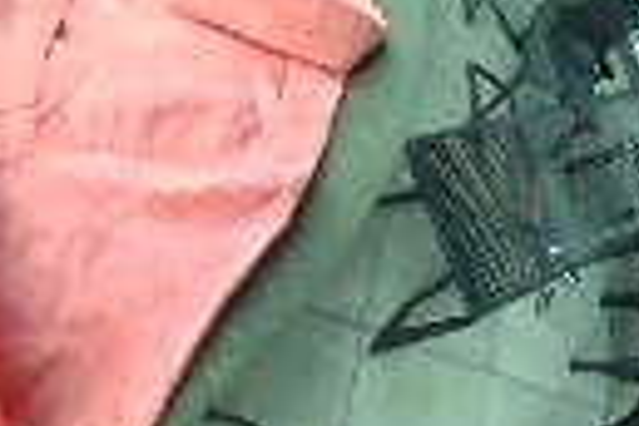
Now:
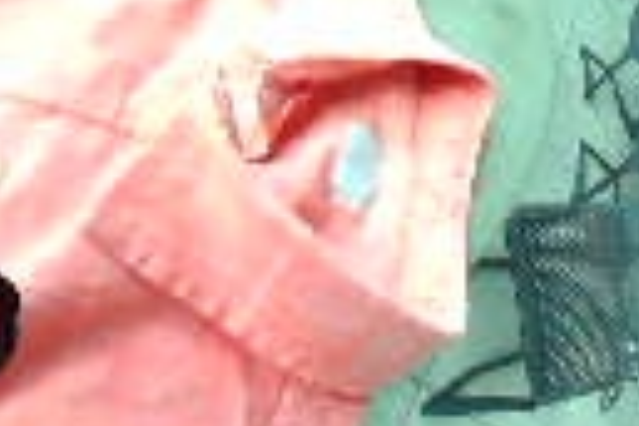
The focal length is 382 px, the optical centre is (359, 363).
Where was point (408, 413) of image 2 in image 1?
[359, 358]
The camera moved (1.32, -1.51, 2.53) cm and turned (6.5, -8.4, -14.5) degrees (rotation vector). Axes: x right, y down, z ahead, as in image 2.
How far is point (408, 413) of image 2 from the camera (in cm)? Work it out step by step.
Match in image 1: (359, 358)
Lens distortion: small
With the camera's turn undone = (359, 358) rotated by (-6.5, 8.4, 14.5) degrees = (411, 409)
Disparity in y = 409 - 413 = -4 px, too small to triangulate
Estimated depth: about 106.9 cm
